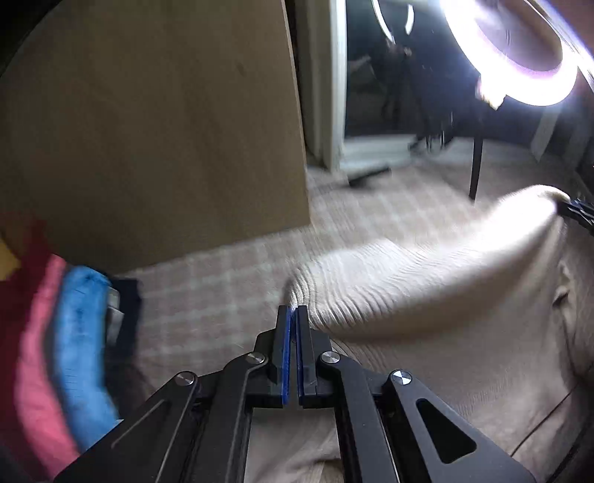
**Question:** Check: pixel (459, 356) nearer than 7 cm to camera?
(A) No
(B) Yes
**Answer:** A

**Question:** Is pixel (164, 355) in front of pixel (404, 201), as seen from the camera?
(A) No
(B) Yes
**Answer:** B

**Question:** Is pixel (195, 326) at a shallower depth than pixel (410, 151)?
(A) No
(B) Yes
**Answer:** B

